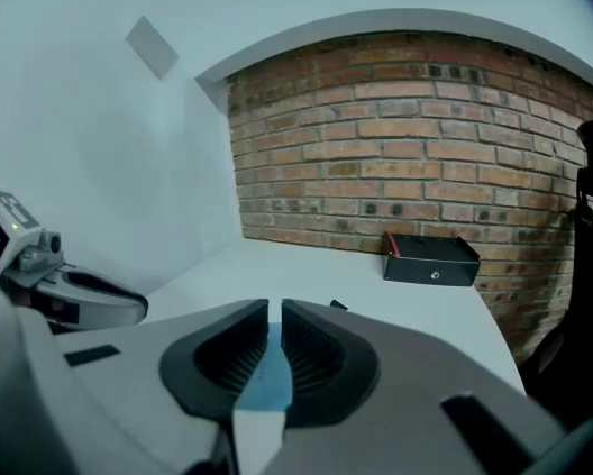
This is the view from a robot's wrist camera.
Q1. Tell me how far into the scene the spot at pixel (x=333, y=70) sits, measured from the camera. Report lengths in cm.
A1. 38.0 centimetres

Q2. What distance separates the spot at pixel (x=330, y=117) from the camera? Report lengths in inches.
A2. 17.5 inches

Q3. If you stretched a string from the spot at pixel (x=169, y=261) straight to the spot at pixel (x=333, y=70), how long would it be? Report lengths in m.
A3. 0.797 metres

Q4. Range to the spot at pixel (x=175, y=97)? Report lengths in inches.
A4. 14.1 inches

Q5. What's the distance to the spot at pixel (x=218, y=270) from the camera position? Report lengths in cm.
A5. 49.5 centimetres

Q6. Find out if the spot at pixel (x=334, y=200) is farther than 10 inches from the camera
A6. yes

